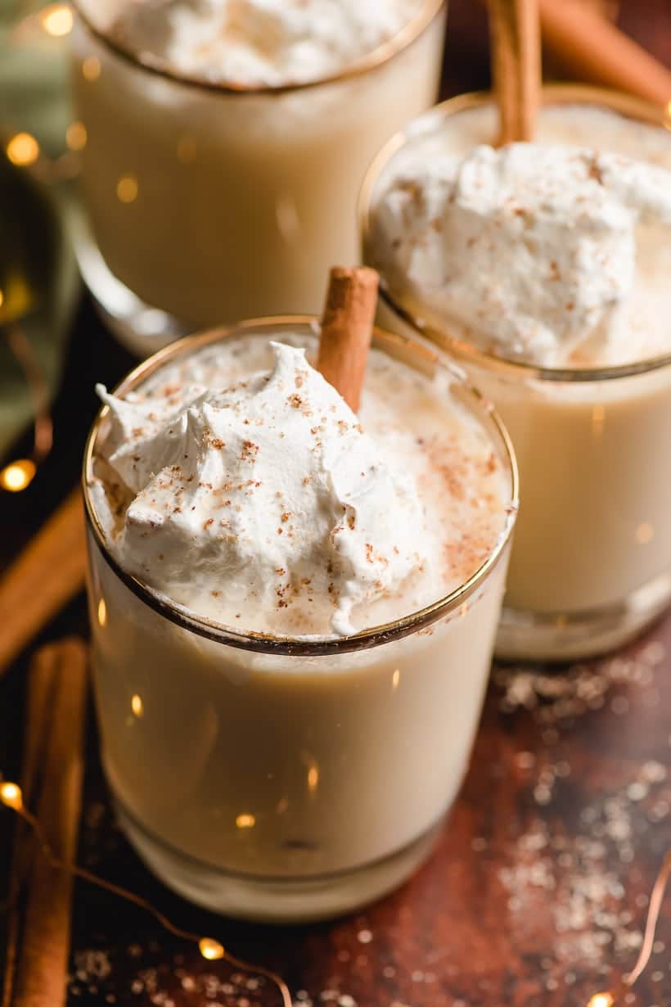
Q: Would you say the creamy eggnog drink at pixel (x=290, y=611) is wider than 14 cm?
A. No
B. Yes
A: A
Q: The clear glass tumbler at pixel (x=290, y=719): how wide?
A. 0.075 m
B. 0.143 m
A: A
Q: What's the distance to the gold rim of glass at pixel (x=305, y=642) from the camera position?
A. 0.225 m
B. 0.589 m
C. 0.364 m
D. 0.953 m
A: C
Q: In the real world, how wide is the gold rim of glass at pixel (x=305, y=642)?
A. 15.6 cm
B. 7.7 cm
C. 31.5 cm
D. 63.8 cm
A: B
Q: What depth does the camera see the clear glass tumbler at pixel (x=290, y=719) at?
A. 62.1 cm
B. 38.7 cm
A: B
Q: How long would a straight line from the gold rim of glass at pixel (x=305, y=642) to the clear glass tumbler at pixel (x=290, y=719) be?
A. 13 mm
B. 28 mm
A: B
